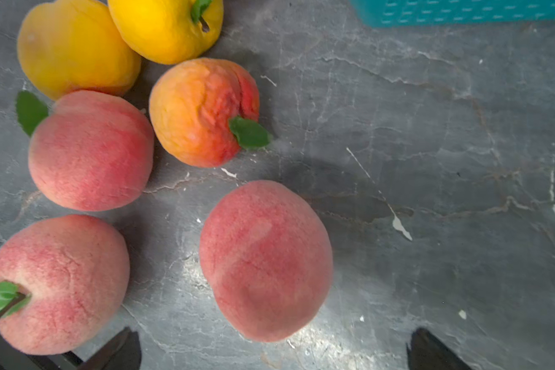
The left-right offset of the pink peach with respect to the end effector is 0.4 centimeters to the left.
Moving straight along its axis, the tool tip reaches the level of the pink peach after 3.3 centimeters.
